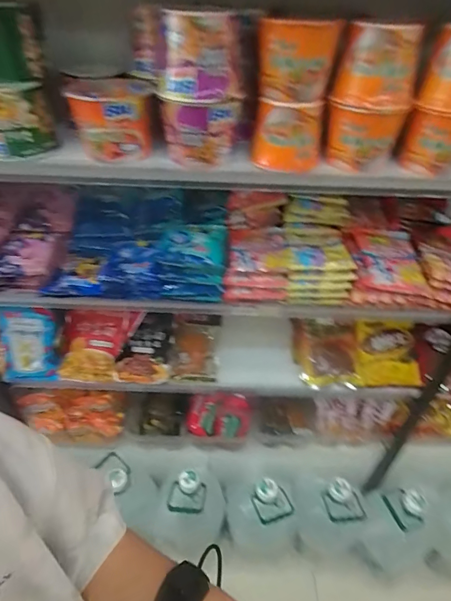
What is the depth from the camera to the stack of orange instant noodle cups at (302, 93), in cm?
63.3
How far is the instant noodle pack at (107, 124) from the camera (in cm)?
70.3
